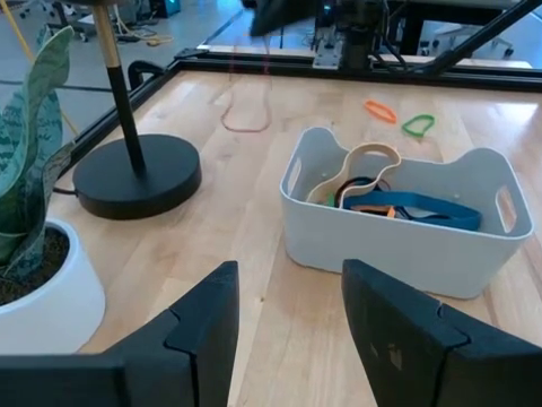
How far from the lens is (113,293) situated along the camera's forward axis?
1.070 feet

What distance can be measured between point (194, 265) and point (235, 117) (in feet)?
1.047

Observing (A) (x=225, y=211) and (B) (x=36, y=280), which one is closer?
(B) (x=36, y=280)

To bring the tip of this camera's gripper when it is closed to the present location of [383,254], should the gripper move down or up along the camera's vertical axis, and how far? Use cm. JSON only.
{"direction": "down", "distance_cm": 2.3}

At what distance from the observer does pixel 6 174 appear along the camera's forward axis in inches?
7.00

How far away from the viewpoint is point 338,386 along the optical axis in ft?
0.866

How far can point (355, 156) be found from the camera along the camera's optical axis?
15.63 inches

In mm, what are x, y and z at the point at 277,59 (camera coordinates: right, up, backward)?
(12, 304, -776)

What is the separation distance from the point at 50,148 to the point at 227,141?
0.336m

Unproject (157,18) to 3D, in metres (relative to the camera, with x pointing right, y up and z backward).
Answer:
(-1.365, 2.217, -4.328)

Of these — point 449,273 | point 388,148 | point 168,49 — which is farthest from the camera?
point 168,49

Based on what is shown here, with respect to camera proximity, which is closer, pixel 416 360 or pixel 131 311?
pixel 416 360

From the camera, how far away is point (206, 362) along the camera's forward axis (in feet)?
0.210

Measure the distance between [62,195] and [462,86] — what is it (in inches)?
27.34

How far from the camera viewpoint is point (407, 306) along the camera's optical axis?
0.244 ft

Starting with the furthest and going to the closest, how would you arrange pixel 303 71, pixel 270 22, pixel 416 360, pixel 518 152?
pixel 303 71
pixel 518 152
pixel 270 22
pixel 416 360

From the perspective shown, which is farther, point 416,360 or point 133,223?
point 133,223

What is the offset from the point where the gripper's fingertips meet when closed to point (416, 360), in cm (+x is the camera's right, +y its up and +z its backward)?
(2.2, -0.9, 4.2)

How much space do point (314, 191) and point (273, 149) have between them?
0.157 meters

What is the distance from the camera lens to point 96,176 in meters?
0.423

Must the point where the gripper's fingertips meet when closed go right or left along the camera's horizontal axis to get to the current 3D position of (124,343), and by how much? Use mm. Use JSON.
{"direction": "left", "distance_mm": 29}

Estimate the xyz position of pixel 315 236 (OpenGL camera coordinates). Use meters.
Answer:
(0.038, -0.029, -0.319)

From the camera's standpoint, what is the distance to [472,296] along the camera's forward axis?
31.7cm

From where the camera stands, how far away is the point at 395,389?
0.076 meters

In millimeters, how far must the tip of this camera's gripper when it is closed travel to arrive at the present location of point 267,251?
260

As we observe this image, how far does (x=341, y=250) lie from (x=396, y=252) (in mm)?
45

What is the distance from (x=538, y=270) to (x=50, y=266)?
426mm
